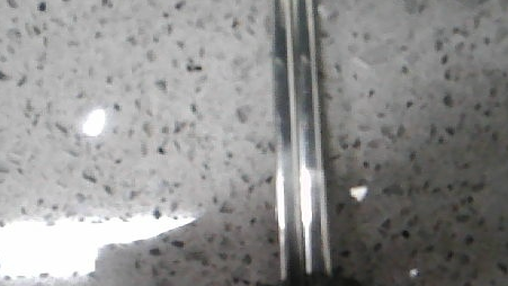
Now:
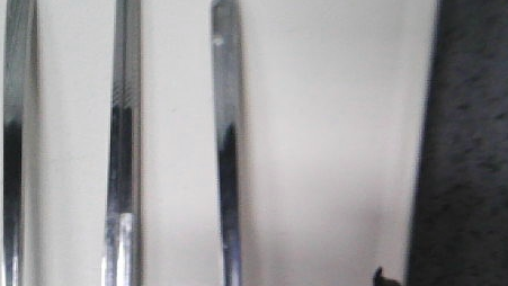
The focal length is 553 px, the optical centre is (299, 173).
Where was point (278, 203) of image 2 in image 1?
out of view
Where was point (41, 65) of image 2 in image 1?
out of view
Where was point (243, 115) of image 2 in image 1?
out of view
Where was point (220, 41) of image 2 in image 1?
out of view
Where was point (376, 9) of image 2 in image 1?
out of view
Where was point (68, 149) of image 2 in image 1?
out of view
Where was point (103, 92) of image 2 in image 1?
out of view
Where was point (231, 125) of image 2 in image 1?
out of view
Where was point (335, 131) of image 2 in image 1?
out of view
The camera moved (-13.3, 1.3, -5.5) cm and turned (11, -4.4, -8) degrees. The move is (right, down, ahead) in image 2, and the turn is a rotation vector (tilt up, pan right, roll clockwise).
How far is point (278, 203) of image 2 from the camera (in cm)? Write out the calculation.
Match in image 1: out of view, so can't triangulate
Depth by eye ≈ 18.6 cm
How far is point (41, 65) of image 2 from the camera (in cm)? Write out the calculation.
Match in image 1: out of view, so can't triangulate
Depth by eye ≈ 19.4 cm
